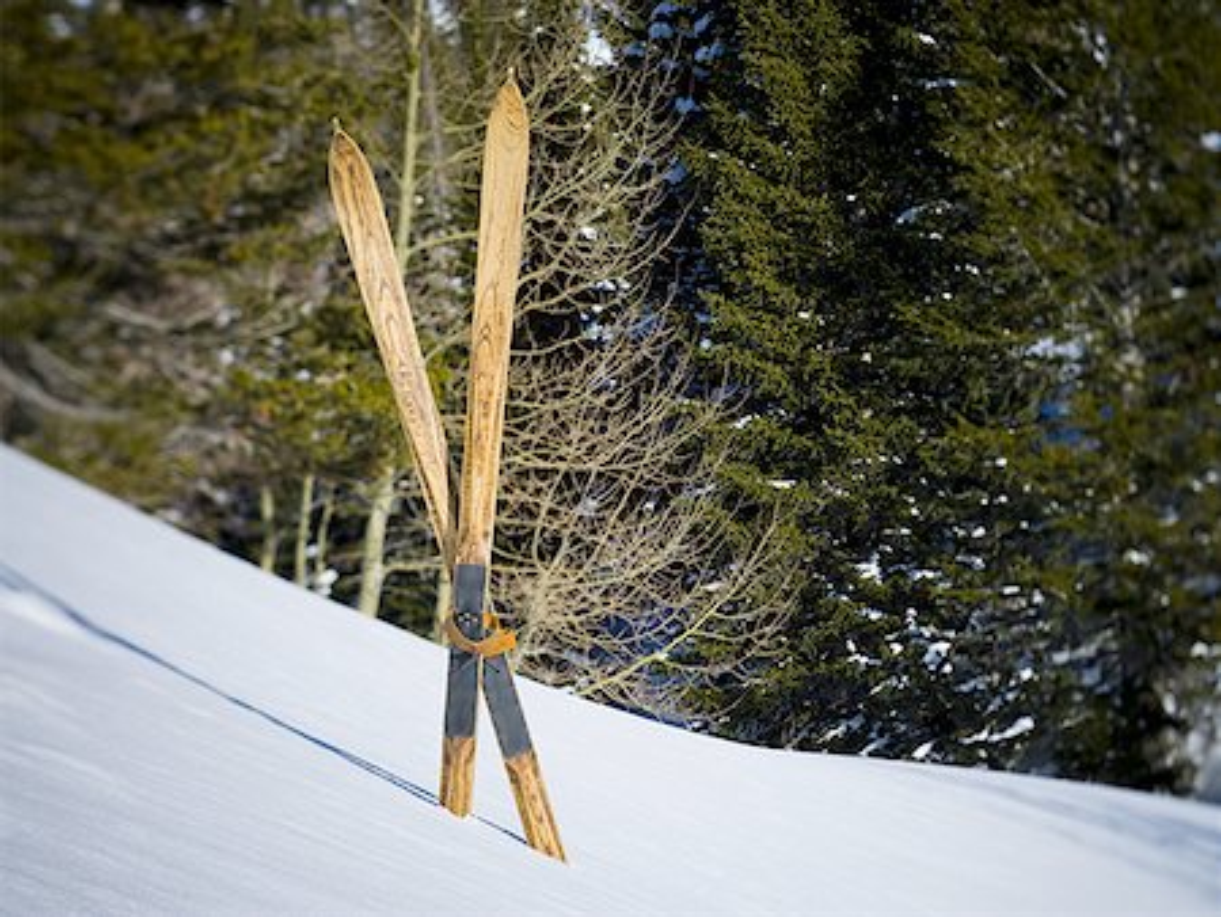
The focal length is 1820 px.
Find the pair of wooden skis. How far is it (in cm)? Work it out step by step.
Pixel: (478, 443)
Endpoints: (500, 90), (533, 845)
Apparent size = √((533 - 500)² + (845 - 90)²) = 756 px
Actual size ≈ 157.0 cm
Depth = focal length × actual size / apparent size = 1820 × 157.0 / 756 = 378.0 cm
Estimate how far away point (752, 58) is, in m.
3.565
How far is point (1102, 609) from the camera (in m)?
3.340
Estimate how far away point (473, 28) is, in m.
4.028
